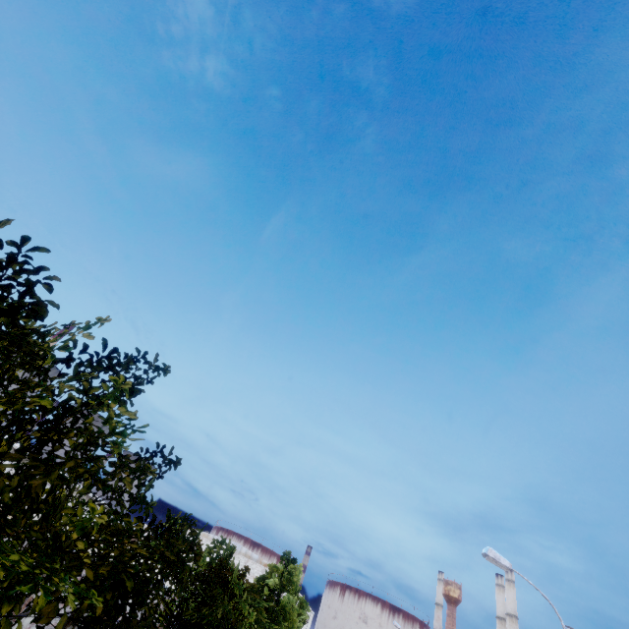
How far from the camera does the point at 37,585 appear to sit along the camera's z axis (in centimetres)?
284

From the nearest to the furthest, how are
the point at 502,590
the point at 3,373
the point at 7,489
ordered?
the point at 3,373, the point at 7,489, the point at 502,590

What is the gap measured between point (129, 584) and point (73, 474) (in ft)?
4.72

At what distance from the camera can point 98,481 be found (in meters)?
2.99

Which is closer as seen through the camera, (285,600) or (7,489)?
(7,489)

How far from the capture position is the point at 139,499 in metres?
5.85

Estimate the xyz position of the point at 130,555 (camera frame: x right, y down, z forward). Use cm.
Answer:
(-192, 252, 329)

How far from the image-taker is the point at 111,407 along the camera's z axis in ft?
13.5

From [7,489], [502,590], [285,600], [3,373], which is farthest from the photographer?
[502,590]

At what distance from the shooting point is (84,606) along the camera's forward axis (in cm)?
327

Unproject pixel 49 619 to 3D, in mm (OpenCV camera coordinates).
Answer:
(-2573, 2964, 3055)

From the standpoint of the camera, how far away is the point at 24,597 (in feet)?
11.8

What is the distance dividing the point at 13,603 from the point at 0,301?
2687 millimetres

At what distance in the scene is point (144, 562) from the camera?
3213mm

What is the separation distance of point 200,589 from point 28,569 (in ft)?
39.1

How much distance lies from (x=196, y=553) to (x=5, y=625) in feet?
34.3

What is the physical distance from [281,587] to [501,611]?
276ft

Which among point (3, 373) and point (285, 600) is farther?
point (285, 600)

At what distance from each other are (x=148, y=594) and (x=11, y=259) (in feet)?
38.7

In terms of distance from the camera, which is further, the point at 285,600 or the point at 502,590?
the point at 502,590

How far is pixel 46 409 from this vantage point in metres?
3.79

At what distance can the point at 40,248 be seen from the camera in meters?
3.88

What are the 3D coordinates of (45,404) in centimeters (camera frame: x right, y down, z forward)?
(-304, 102, 356)
